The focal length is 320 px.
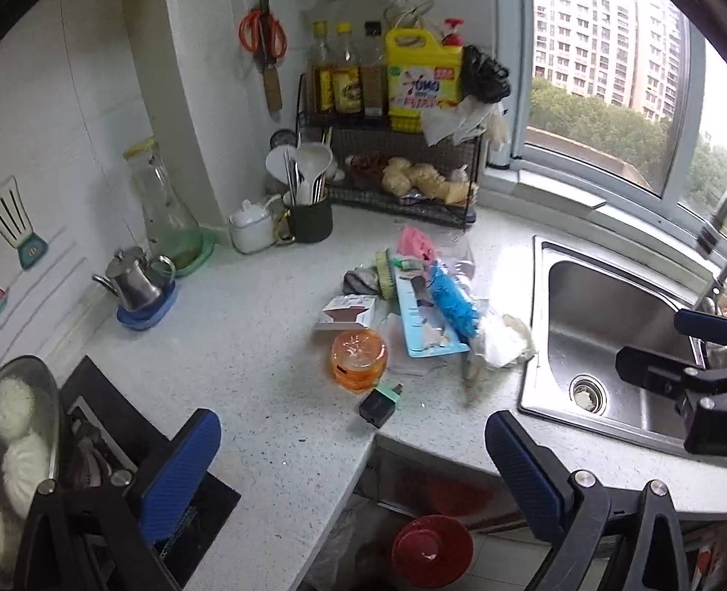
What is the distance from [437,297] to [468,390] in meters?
0.130

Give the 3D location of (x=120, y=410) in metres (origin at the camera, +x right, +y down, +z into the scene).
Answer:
(-0.351, 0.160, 0.330)

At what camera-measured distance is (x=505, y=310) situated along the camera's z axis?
0.451m

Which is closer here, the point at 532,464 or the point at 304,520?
the point at 532,464

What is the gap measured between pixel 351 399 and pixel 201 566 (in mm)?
273

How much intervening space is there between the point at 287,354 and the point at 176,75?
496mm

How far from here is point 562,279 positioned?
564 mm

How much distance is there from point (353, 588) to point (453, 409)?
0.834m

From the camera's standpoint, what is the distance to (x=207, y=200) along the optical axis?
1.752ft

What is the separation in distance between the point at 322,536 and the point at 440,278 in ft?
1.154

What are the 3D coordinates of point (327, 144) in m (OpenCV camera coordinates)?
(-0.065, -0.288, 0.542)

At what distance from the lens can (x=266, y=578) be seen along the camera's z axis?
20.2 centimetres

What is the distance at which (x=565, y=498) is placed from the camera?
0.056 metres

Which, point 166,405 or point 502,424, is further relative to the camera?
point 166,405

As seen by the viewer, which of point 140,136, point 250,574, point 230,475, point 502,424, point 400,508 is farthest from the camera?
point 400,508

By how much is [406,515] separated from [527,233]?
89.9 cm

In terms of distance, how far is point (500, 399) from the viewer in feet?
1.138

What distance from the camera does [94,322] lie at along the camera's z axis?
1.460 feet

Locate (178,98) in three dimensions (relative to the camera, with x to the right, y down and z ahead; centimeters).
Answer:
(-30.5, -34.3, 38.4)

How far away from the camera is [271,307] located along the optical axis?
0.478 meters

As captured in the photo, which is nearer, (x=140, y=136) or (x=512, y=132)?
(x=140, y=136)

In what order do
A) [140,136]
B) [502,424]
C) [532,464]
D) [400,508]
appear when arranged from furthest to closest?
[400,508]
[140,136]
[502,424]
[532,464]

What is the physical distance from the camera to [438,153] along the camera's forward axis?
62.0 centimetres
